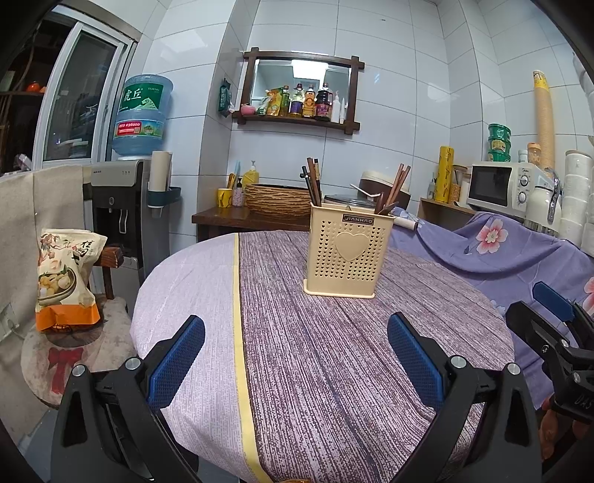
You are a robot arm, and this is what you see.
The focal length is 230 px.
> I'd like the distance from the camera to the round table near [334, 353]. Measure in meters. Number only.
0.259
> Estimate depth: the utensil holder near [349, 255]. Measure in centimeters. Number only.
37.6
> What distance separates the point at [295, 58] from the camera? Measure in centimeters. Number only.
107.1
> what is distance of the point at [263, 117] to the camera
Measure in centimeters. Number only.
117.3
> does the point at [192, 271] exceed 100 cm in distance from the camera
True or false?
false
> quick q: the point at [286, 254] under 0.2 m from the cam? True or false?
false
